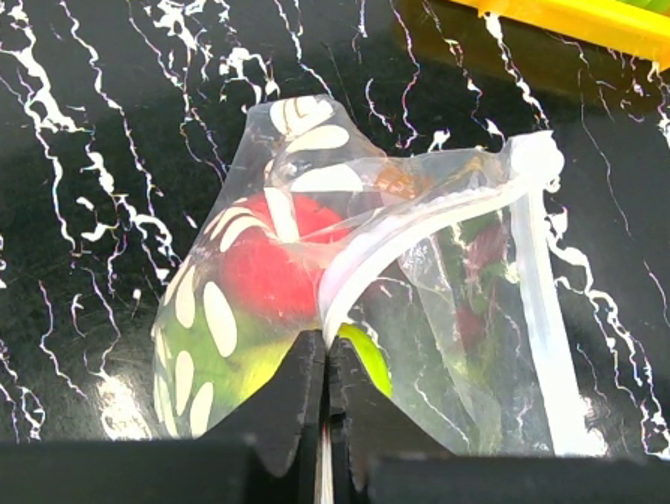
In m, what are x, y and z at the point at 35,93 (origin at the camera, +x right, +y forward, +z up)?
(-0.196, 0.384, 0.103)

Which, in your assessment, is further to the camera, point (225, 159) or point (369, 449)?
point (225, 159)

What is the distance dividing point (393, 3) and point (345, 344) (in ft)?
1.17

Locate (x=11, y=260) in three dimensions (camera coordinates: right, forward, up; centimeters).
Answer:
(-20.8, 37.3, -0.5)

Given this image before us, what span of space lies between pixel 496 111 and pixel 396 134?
0.259 feet

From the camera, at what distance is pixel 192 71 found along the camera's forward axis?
1.315 feet

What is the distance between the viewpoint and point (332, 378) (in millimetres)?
114

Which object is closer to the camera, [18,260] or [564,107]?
[18,260]

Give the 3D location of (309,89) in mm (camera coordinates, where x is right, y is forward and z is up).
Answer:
(-18, 413, 113)

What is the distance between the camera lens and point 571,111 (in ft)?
1.45

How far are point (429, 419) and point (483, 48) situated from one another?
0.946 ft

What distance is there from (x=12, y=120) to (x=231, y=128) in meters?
0.14

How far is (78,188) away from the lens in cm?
38.3

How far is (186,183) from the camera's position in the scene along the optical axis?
0.39 m

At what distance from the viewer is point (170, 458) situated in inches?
1.33

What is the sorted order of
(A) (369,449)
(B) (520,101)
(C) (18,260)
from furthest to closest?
1. (B) (520,101)
2. (C) (18,260)
3. (A) (369,449)

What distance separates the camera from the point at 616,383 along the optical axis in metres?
0.43

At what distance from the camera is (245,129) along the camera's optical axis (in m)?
0.40

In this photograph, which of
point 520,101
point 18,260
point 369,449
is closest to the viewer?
point 369,449

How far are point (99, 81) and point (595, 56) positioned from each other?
1.190 ft

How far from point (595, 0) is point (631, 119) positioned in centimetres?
10.9

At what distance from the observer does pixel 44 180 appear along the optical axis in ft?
1.25

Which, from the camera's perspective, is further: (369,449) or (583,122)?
(583,122)
